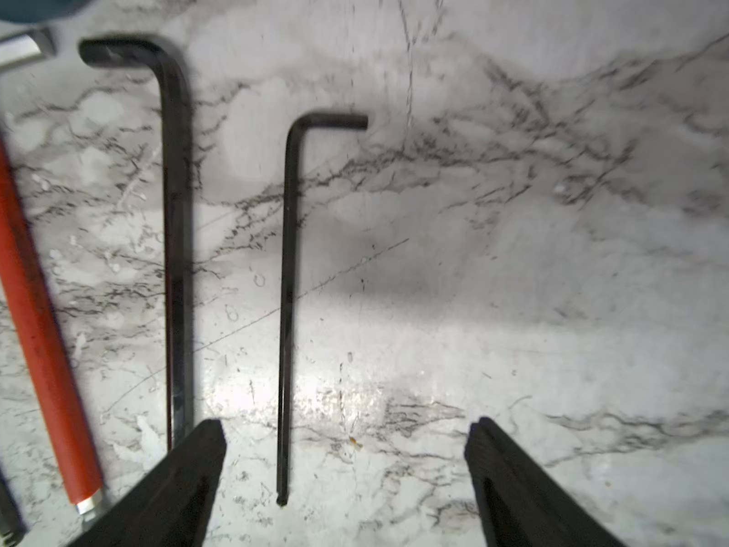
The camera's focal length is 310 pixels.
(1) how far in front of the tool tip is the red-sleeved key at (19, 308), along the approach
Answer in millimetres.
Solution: 62
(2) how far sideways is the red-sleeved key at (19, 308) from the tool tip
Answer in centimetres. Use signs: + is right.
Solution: -16.3
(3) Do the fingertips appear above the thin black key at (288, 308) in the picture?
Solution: no
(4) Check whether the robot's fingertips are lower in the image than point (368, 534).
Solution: no
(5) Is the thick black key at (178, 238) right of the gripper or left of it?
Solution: left
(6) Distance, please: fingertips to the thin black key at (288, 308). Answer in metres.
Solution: 0.072
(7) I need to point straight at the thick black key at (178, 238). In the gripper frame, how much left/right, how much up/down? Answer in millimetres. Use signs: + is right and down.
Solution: (-81, -35)
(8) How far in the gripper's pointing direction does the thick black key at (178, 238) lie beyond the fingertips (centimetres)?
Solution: 7.1
